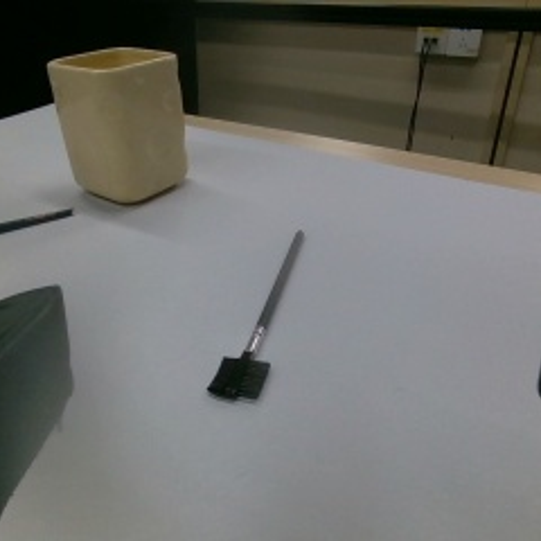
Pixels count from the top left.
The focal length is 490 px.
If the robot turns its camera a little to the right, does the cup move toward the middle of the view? no
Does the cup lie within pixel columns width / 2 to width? no
